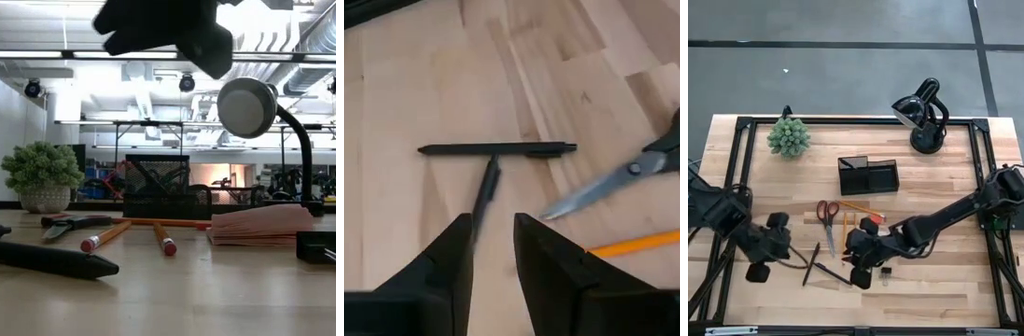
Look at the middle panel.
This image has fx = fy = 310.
Sideways move to line up with the red-handled scissors at pixel [673, 151], please. Roughly is fine.
Right: 144 mm.

Where's the yellow-orange pencil at pixel [676, 235] relative to the claw, left or right?
Right.

Which vertical adjustment, up or down in the camera picture, aims the jaws straight at the yellow-orange pencil at pixel [676, 235]?
Down.

How far ahead of your fingertips is the yellow-orange pencil at pixel [676, 235], counting only the way the gripper faces? Roughly is fine.
~85 mm.

Along the gripper's pointing direction, would the red-handled scissors at pixel [673, 151] lie beyond a 300 mm advance? Yes or no?
No.

